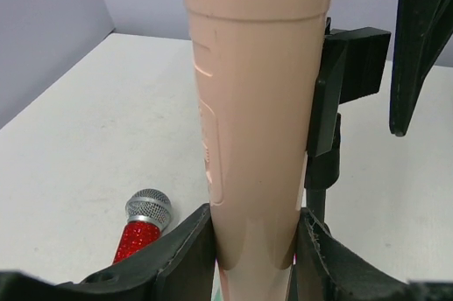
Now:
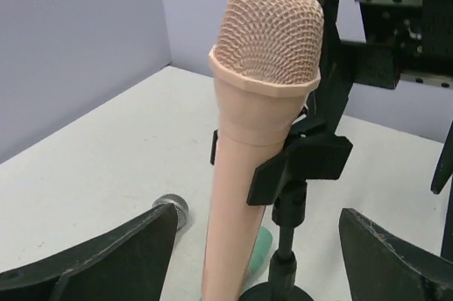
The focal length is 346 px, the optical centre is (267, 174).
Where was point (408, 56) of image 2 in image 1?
moved
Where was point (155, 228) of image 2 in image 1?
on the gripper
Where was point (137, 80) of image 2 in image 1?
[78, 57]
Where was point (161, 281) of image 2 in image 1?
on the gripper
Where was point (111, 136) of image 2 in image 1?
[61, 131]
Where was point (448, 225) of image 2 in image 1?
out of view
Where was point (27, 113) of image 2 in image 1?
out of view
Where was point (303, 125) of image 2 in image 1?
moved
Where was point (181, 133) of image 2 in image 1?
[144, 110]
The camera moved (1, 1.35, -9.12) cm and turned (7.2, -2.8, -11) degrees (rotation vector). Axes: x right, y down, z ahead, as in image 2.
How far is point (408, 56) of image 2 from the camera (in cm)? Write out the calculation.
In image 1: it moved, so can't triangulate
Estimated depth ≈ 25.1 cm
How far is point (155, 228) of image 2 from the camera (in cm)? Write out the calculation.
In image 1: it moves with the camera, so can't triangulate
Estimated depth ≈ 12.7 cm
